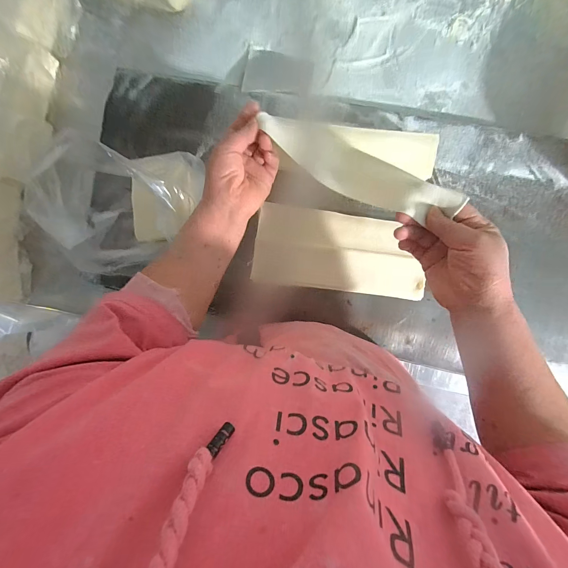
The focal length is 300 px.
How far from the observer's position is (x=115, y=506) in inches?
5.29

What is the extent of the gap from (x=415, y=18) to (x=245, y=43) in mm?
265

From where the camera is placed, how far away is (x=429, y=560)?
0.14 m

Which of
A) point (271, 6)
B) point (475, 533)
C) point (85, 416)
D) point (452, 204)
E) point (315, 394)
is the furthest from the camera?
point (271, 6)

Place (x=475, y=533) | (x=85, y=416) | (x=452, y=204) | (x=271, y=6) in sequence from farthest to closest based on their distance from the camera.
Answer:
(x=271, y=6) > (x=452, y=204) > (x=85, y=416) > (x=475, y=533)

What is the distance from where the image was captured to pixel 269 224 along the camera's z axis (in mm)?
460

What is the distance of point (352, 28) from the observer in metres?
0.47

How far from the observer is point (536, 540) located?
153mm

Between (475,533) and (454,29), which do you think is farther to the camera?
(454,29)

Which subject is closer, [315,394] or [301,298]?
[315,394]

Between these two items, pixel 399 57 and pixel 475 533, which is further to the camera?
pixel 399 57

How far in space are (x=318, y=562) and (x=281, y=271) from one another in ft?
1.25

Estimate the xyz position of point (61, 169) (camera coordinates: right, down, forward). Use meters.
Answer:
(-0.315, -0.163, 0.426)

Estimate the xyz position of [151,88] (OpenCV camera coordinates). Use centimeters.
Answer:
(-21.6, -31.9, 48.9)

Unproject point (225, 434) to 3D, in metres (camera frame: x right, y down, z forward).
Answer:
(-0.033, 0.084, 0.168)

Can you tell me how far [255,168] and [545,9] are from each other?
1.599ft

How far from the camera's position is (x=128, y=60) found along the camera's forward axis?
519mm

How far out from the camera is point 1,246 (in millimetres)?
521

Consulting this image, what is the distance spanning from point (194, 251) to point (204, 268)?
0.070 ft

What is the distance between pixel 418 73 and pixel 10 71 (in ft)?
2.00

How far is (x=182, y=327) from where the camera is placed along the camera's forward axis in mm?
314

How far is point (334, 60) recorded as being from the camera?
18.60 inches

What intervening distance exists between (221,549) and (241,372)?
0.324ft
